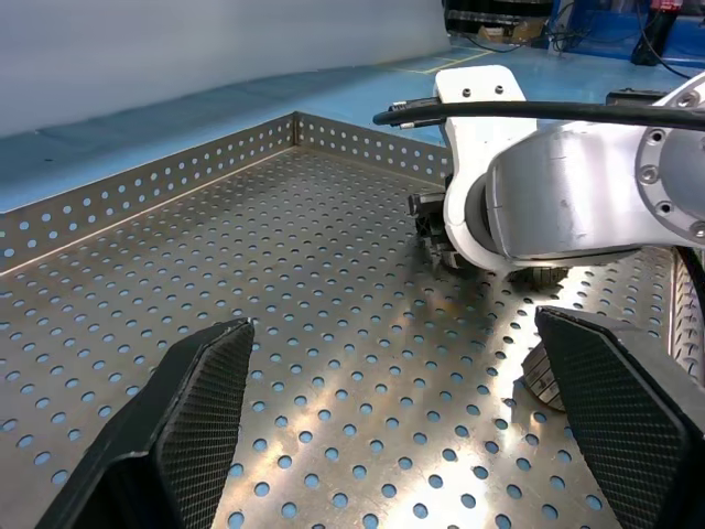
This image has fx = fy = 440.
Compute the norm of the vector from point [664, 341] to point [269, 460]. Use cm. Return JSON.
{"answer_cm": 23.9}
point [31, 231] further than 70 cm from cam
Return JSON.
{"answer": false}
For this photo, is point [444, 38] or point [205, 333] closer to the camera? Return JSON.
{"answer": "point [205, 333]"}
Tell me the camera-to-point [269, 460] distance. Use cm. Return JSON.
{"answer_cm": 18.7}
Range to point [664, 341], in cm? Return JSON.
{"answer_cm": 26.0}
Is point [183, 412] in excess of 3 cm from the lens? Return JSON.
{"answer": true}
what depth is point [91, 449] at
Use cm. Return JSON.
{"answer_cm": 6.2}
